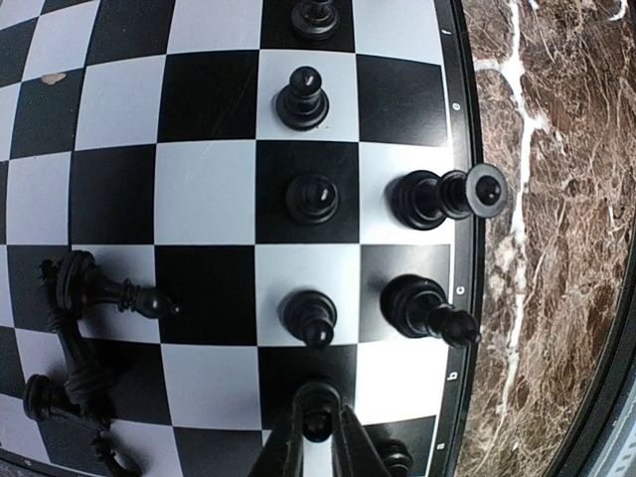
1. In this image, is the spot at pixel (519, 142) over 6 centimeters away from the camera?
yes
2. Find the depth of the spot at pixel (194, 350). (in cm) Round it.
10 centimeters
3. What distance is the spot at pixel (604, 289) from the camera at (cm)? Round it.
13 centimeters
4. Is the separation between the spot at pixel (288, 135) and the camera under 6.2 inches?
yes
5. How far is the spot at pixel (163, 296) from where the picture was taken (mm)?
93 millimeters
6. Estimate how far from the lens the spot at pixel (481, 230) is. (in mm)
108 millimeters
